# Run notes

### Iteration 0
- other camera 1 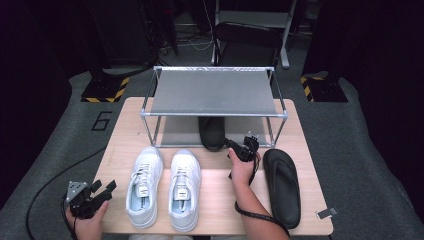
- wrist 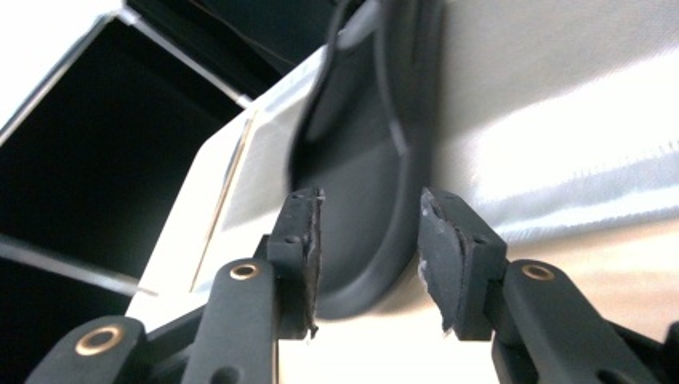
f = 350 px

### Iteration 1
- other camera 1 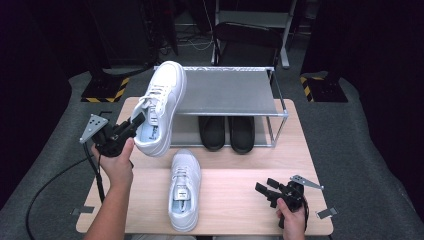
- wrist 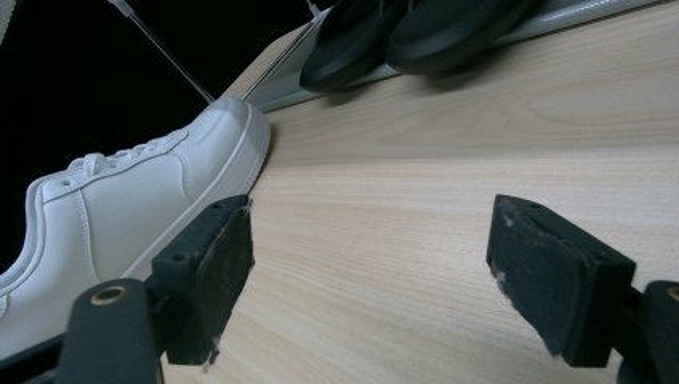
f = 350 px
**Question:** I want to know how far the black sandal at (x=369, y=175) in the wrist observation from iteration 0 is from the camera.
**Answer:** 16.6 centimeters

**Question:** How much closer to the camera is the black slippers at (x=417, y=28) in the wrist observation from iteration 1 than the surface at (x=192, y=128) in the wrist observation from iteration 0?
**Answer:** 117.8 centimeters

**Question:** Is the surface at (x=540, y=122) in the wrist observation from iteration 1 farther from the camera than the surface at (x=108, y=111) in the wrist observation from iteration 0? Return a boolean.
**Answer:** false

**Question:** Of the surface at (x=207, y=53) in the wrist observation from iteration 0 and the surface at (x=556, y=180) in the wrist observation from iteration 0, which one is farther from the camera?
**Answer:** the surface at (x=207, y=53) in the wrist observation from iteration 0

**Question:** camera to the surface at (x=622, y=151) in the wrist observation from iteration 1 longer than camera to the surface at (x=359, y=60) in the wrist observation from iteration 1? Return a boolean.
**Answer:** false

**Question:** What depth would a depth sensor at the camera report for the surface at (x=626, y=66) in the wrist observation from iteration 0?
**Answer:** 13.1 centimeters

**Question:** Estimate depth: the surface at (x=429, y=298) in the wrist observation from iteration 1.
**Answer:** 13.8 centimeters

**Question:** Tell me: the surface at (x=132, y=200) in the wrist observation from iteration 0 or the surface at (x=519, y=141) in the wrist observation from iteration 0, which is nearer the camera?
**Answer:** the surface at (x=519, y=141) in the wrist observation from iteration 0

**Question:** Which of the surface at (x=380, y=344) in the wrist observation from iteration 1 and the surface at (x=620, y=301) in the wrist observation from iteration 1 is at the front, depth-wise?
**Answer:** the surface at (x=620, y=301) in the wrist observation from iteration 1

